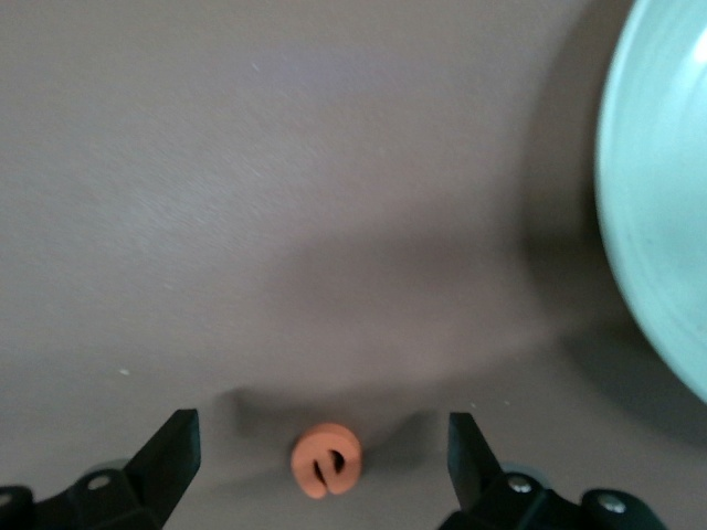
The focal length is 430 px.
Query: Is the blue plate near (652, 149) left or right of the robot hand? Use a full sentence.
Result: To center on the blue plate, the arm must translate right.
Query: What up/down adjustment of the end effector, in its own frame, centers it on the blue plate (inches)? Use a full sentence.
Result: In the gripper's frame, the blue plate's up/down displacement from the approach line is 4.0 in up.
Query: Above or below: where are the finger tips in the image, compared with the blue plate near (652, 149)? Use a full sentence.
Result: In the image, the finger tips are below the blue plate near (652, 149).
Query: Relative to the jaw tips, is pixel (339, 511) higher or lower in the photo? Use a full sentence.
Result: In the photo, pixel (339, 511) appears lower than the jaw tips.
